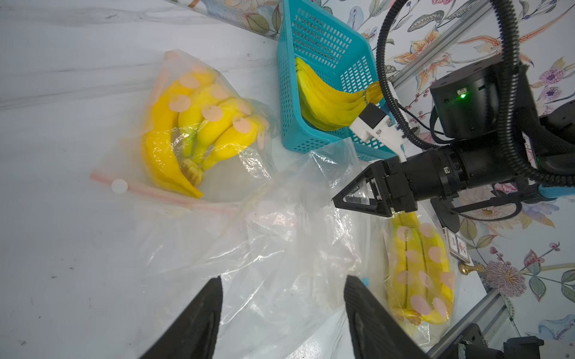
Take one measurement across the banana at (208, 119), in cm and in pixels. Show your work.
True span ≈ 3.4 cm
Opposite edges: (201, 112), (222, 133)
Apparent span = √((222 − 201)² + (133 − 112)²) = 30 px
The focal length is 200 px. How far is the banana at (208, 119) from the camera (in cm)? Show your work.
Distance from the camera = focal length × true span ÷ apparent span = 200 × 3.4 ÷ 30 = 22.7 cm
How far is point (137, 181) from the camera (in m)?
0.26
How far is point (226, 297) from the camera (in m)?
0.26
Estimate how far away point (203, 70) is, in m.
0.29
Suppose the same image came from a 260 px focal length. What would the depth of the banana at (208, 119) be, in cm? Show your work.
Distance from the camera = focal length × true span ÷ apparent span = 260 × 3.4 ÷ 30 = 29.5 cm
